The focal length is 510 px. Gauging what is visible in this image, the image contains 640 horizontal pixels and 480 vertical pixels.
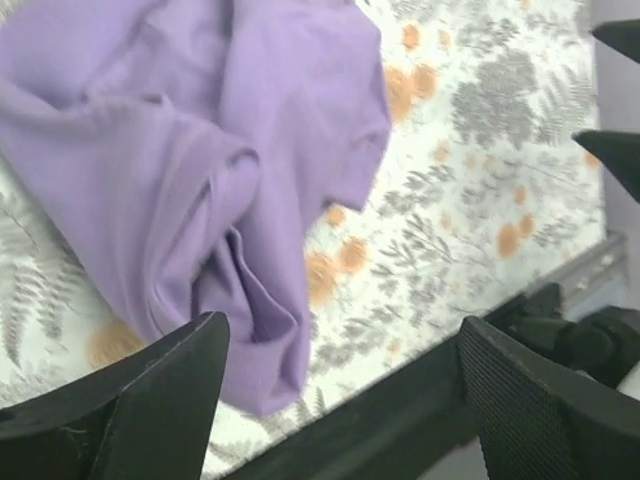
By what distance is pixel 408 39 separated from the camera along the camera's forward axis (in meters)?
0.440

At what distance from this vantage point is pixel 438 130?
1.543 feet

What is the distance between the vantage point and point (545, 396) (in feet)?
0.270

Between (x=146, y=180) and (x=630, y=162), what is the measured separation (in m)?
0.315

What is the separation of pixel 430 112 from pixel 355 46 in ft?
0.604

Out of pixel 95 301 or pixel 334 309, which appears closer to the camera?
pixel 95 301

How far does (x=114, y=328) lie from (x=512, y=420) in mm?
266

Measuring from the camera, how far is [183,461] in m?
0.112

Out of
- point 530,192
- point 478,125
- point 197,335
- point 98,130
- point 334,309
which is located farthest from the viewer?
point 530,192

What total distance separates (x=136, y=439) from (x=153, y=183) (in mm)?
169

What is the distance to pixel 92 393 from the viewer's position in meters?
0.087

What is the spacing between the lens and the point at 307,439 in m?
0.398

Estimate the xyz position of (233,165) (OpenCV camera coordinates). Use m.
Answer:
(-0.039, -0.034, 0.237)

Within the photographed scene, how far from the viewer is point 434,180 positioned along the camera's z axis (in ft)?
1.544

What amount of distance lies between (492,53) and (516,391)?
0.491 metres

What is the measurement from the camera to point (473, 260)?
0.513m

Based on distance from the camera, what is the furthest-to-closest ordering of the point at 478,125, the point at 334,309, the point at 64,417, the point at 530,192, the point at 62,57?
the point at 530,192 → the point at 478,125 → the point at 334,309 → the point at 62,57 → the point at 64,417

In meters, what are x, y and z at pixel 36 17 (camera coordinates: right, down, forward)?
(-0.146, -0.115, 0.274)

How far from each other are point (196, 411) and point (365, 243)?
0.313 metres

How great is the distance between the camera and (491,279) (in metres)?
0.534

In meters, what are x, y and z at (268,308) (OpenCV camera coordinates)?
(-0.026, 0.034, 0.255)

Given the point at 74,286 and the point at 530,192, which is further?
the point at 530,192

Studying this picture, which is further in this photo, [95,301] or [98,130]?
[95,301]
